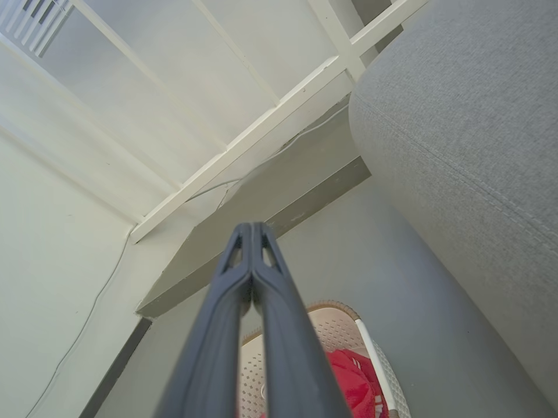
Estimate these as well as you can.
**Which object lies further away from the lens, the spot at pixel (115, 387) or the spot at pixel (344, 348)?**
spot at pixel (115, 387)

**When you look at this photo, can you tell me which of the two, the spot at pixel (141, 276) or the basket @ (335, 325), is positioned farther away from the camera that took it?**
spot at pixel (141, 276)

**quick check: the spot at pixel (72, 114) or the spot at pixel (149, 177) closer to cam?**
spot at pixel (72, 114)

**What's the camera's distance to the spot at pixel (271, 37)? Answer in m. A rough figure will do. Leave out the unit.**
0.85

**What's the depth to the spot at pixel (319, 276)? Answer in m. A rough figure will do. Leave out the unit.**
0.67

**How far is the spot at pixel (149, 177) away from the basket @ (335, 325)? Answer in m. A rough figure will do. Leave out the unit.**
0.79

